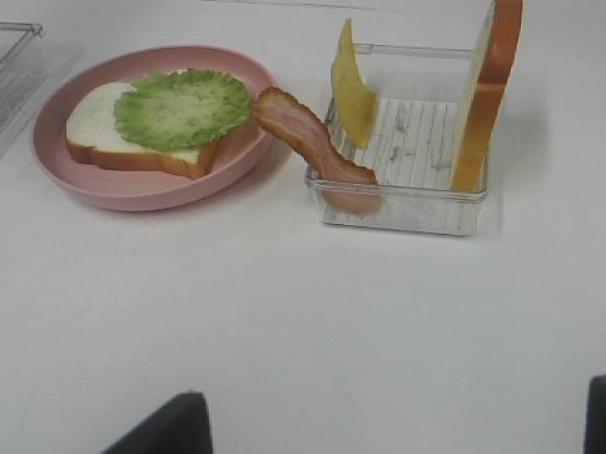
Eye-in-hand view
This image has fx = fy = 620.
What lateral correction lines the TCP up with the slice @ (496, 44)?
My estimate is 0.080 meters right.
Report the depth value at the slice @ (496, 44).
It's roughly 0.427 meters from the lens.
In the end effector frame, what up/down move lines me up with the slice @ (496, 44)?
Estimate: 0.060 meters up.
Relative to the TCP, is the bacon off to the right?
No
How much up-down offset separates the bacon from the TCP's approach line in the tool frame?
Offset is 0.014 meters up.
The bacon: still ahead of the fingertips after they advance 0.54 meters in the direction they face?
No
